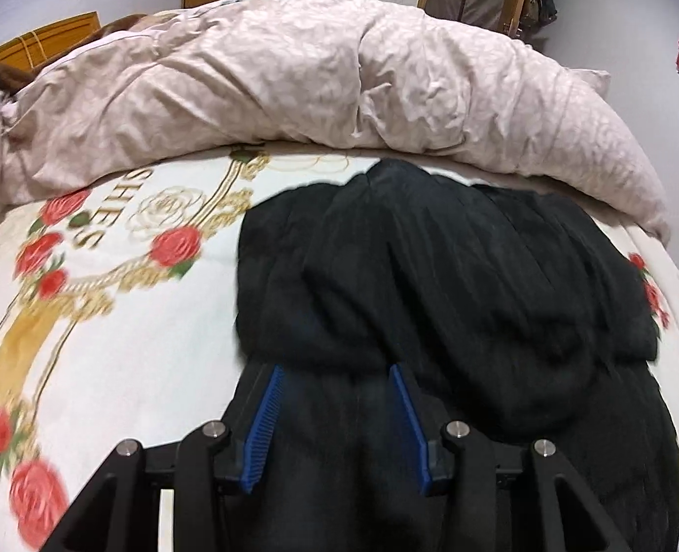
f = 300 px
- i need the depth for the floral bedsheet at (107,328)
A. 11.9 centimetres
B. 21.9 centimetres
C. 40.4 centimetres
- B.
- Say how much deeper the bunched-up pink duvet at (314,82) sits than the black padded jacket at (462,299).
A. 18.4 centimetres
B. 4.3 centimetres
C. 38.1 centimetres
D. 8.9 centimetres
- A.
- nearer the camera? pixel (263,251) or pixel (440,102)
A. pixel (440,102)
B. pixel (263,251)
- B.
- What's the camera's distance to pixel (106,402)?
A. 29.5 centimetres
B. 17.4 centimetres
C. 84.7 centimetres
D. 49.9 centimetres
- B.
- Depth-wise, which is further back, pixel (482,219) or pixel (197,94)?
A. pixel (197,94)
B. pixel (482,219)
- A.
- What distance is pixel (345,309) from the camera at?
A. 10.7 centimetres
B. 35.7 centimetres
C. 19.6 centimetres
- C.
- Say the depth of pixel (233,80).
A. 34.8 centimetres
B. 21.0 centimetres
C. 12.7 centimetres
- A.
- What's the spatial distance between pixel (440,102) and the black padded jacket at (462,299)?
A. 56.6 centimetres
B. 36.6 centimetres
- B.
